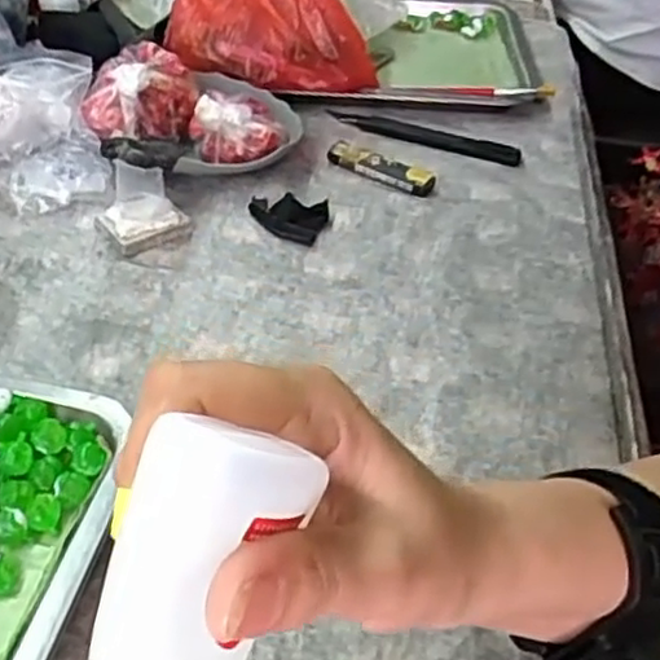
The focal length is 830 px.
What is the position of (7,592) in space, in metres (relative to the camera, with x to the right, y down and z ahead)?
(-0.132, 0.106, 0.332)

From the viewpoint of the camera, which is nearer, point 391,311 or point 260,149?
point 391,311

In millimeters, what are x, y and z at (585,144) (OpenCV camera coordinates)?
(193, -143, 652)

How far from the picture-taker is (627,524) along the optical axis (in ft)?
0.947

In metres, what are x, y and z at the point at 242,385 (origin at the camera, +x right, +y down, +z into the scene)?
(-0.021, 0.012, 0.191)

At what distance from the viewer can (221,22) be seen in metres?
0.618

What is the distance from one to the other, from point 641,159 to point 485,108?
0.442m

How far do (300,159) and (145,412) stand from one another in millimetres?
440

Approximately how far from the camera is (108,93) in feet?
1.840

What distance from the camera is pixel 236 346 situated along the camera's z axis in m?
0.460

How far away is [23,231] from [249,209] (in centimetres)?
14.7

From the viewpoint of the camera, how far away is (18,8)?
0.619m

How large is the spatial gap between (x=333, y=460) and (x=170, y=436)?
45 millimetres

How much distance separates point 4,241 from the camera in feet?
1.666

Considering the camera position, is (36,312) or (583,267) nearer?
(36,312)

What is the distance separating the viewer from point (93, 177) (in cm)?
54.6

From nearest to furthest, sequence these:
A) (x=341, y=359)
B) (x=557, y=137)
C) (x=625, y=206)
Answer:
(x=341, y=359) → (x=557, y=137) → (x=625, y=206)

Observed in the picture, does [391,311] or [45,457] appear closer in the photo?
[45,457]

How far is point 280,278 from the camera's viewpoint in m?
0.502

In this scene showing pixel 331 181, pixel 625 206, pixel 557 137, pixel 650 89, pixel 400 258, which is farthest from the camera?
pixel 650 89

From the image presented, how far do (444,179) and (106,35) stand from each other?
0.293 meters

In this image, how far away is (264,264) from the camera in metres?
0.513

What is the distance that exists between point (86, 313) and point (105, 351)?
33 millimetres
